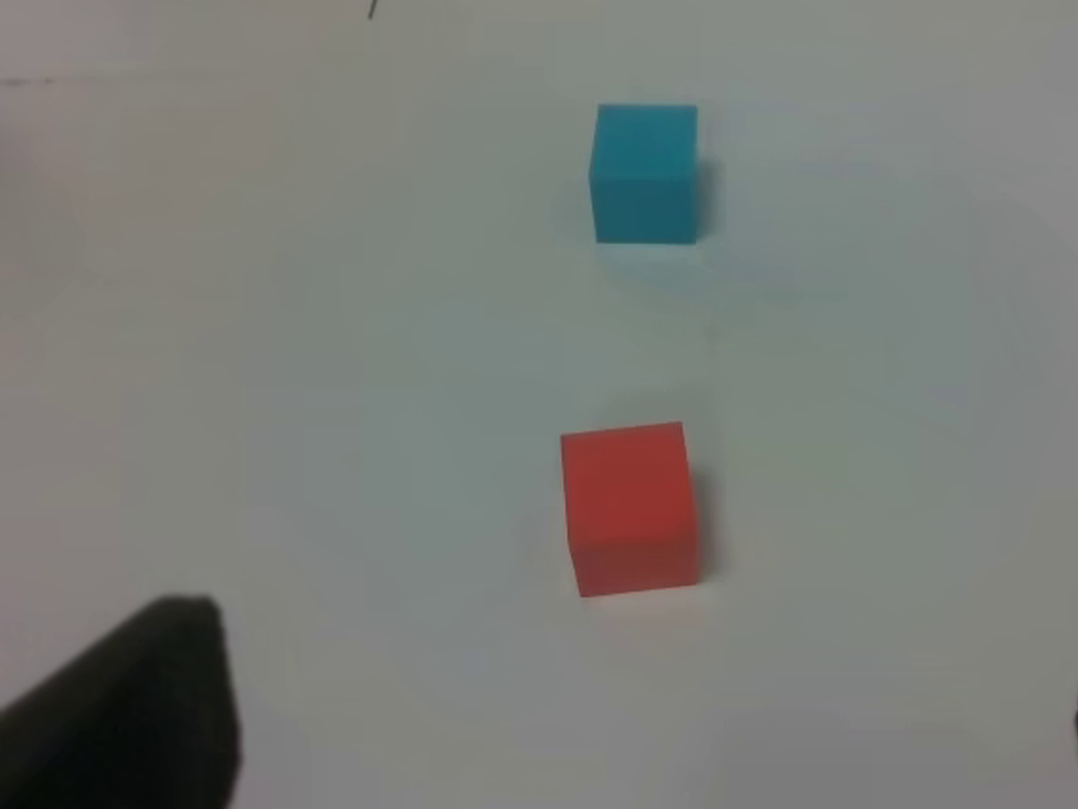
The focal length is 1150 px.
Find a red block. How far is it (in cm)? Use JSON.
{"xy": [628, 486], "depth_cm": 36.0}
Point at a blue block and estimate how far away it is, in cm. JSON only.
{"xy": [645, 148], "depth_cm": 45.1}
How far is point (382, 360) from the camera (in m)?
0.447
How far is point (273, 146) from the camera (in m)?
0.523
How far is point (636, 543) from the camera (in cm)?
35.4
